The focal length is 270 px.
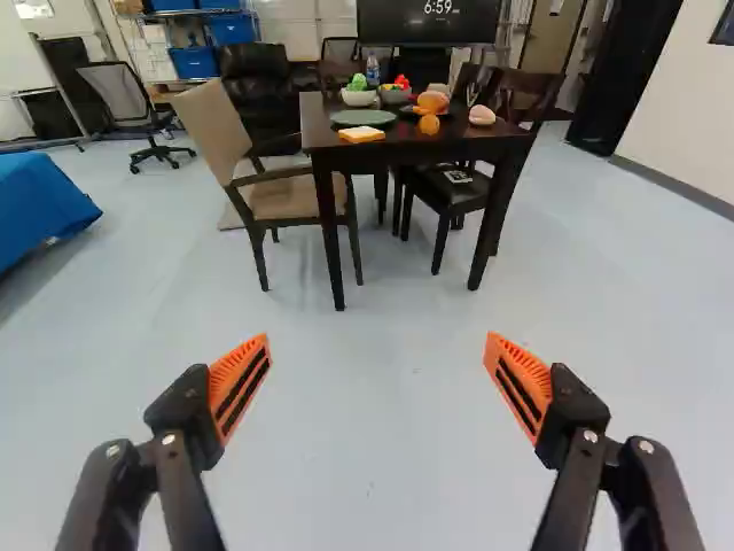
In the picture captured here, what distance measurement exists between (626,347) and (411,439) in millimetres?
1038

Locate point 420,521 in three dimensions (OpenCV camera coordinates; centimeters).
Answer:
(11.4, 62.5, 74.5)

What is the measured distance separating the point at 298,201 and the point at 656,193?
317.4cm

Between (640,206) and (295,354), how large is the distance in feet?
9.499

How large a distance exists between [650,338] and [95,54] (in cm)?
612.7

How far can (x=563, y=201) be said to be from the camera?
2.208 meters

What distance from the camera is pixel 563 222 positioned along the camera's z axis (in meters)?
1.955

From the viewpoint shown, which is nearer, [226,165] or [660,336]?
[226,165]

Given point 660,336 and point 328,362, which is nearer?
point 328,362

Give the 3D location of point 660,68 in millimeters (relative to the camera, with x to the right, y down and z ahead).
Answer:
(2608, -2096, 2360)

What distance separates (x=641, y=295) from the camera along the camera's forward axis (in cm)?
140.7

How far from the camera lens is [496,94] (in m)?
1.350

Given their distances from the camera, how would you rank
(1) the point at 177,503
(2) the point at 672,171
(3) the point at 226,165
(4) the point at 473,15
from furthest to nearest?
(4) the point at 473,15 → (2) the point at 672,171 → (3) the point at 226,165 → (1) the point at 177,503

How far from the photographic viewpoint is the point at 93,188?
2380mm

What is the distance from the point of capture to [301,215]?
1156mm

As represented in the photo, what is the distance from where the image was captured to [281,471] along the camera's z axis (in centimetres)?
82.2

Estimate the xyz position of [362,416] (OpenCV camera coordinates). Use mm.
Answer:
(-54, 425, 944)

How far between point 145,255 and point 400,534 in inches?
75.28

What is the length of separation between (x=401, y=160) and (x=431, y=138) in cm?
11.7

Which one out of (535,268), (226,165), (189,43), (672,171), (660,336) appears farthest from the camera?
(189,43)

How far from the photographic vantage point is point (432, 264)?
57.27 inches

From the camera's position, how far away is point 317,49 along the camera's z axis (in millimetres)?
3513

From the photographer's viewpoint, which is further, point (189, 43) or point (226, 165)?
point (189, 43)
